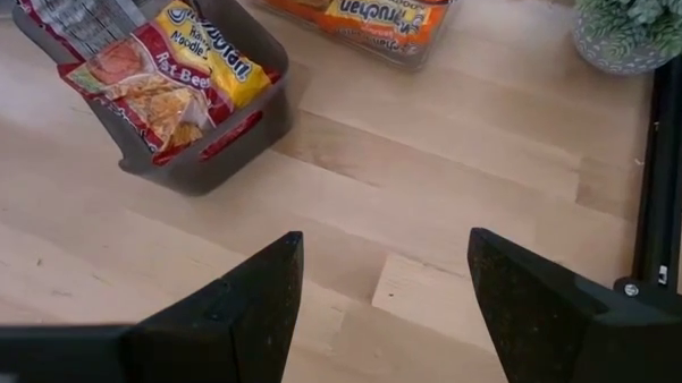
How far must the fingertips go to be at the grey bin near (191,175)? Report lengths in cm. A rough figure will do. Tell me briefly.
It measures 22 centimeters.
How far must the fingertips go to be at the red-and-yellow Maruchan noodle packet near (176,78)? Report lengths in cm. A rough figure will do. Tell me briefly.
It measures 24 centimeters.
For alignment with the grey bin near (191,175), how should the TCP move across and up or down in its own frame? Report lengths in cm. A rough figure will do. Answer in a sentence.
It's 14 centimeters to the left and 4 centimeters down in the gripper's frame.
